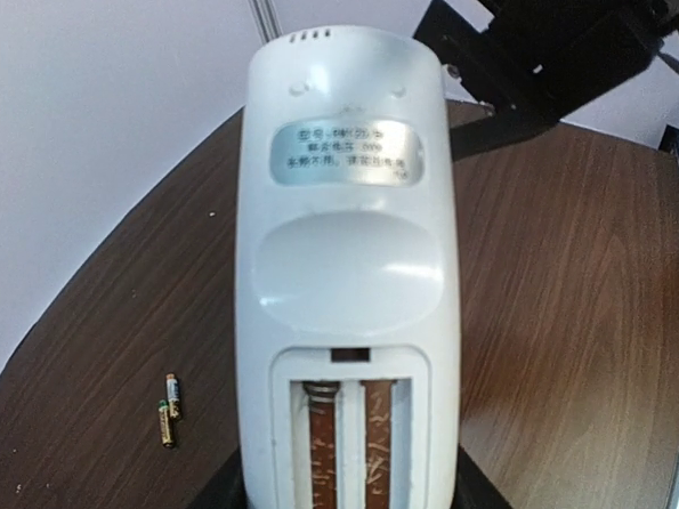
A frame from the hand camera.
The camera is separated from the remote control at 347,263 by 2.5 in.
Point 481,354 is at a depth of 11.2 in.
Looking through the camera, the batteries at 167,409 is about 11.8 in away.
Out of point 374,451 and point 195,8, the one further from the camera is point 195,8.
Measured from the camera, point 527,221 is 14.1 in away.
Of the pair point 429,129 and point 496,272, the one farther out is point 496,272.
